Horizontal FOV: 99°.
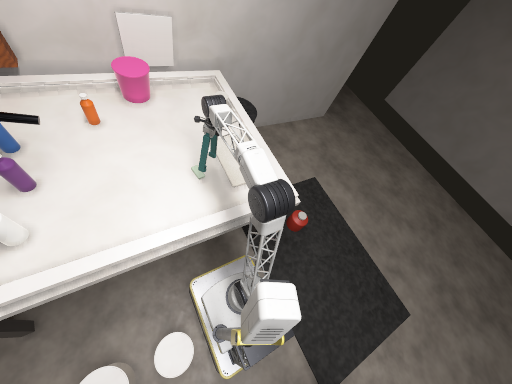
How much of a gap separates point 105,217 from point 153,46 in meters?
1.321

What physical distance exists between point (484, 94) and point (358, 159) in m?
2.148

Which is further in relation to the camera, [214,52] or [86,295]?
[214,52]

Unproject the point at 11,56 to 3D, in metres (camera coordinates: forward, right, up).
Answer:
(1.286, -1.434, 0.795)

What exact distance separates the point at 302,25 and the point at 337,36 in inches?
21.63

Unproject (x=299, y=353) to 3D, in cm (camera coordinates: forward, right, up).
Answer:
(178.3, 35.4, -131.4)

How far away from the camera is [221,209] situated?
1330 mm

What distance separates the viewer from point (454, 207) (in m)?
3.310

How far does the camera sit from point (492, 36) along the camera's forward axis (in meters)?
3.090

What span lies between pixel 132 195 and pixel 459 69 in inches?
193.37

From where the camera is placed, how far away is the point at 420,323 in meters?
2.197

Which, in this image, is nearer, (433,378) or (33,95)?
(33,95)

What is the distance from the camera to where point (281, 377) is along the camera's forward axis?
1.670 metres

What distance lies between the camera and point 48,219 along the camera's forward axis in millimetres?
1058

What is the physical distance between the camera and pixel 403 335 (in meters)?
2.088

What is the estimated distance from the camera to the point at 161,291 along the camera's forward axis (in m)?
1.751

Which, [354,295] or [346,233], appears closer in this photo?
[354,295]

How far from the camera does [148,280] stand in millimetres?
1766

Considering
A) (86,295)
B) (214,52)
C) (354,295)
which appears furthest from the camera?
(354,295)

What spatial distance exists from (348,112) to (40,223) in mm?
4222

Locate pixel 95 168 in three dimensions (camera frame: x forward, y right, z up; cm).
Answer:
(125.3, -91.7, 13.4)

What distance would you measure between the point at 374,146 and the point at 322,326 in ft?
9.438

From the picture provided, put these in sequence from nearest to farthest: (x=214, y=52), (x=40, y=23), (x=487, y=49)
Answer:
(x=40, y=23), (x=214, y=52), (x=487, y=49)
